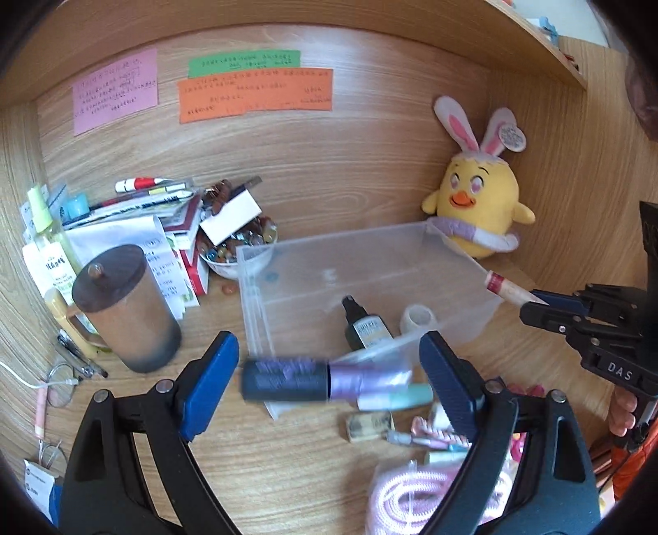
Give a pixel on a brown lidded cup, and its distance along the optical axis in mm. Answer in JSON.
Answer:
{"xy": [128, 309], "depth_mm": 162}

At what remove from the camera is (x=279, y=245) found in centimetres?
27.3

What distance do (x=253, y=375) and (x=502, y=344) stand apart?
28.8 centimetres

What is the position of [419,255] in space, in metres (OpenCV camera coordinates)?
(0.135, -0.015, 0.358)

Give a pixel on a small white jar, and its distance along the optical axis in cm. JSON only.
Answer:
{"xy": [418, 318], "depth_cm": 26.2}

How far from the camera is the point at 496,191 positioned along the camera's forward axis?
305mm

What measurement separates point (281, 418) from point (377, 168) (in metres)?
0.37

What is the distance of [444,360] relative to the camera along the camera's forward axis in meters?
0.09

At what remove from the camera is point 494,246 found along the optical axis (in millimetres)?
309

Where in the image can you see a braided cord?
(432, 430)

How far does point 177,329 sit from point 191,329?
0.02 metres

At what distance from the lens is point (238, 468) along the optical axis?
14.8 cm

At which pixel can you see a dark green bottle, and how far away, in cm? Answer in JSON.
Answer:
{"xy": [364, 327], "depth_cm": 22.5}

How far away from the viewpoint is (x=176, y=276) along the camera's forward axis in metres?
0.26

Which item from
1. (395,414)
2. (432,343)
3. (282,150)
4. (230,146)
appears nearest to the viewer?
(432,343)

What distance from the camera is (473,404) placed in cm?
6.1

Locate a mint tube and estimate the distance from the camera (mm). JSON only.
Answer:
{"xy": [395, 401], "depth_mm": 196}

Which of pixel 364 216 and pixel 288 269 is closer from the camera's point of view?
pixel 288 269

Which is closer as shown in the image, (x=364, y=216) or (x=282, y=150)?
(x=282, y=150)

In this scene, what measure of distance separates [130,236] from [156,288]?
0.06m

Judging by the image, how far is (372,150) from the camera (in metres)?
0.36

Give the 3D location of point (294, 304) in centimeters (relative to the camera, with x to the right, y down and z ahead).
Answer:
(-4.1, 4.7, 30.2)

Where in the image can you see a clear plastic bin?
[461, 264]
